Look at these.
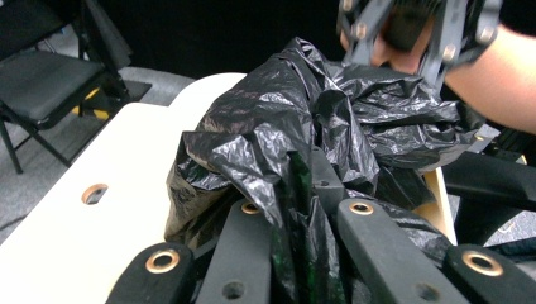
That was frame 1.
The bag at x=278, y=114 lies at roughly 8.4 centimeters from the camera.
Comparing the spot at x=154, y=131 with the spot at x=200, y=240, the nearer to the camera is the spot at x=200, y=240.
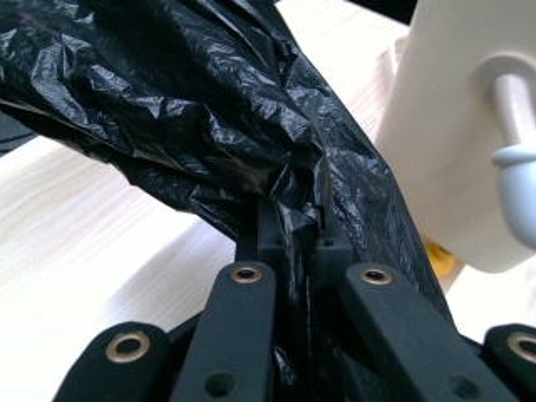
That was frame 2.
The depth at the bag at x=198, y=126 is 10.5 centimeters.
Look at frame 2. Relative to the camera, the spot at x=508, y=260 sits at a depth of 27.2 centimeters.
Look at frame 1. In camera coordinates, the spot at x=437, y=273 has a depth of 5.2 centimeters.
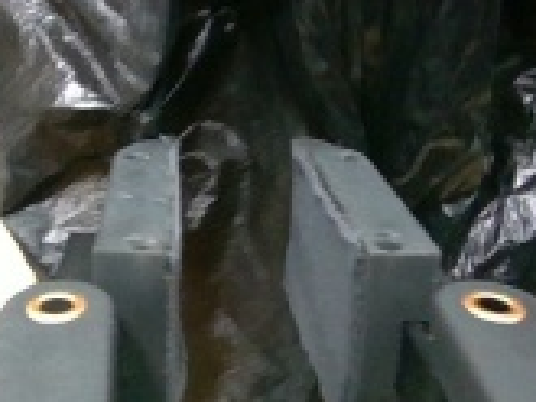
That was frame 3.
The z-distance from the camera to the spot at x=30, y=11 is 13.0 centimeters.
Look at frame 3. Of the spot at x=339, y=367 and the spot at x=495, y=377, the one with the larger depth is the spot at x=339, y=367.
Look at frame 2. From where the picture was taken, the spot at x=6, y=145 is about 128.2 centimeters away.
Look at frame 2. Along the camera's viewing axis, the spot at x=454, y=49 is 19.5 centimeters out.
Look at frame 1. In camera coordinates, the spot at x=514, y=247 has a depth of 42.1 centimeters.
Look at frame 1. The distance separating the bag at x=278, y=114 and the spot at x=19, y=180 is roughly 167.8 centimeters.
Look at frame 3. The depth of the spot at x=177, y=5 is 10.4 centimeters.
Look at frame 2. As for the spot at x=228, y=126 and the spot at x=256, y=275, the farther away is the spot at x=228, y=126.
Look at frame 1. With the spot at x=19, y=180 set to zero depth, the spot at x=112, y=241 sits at -84.6 centimeters.
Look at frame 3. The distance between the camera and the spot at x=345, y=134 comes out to 11.6 centimeters.
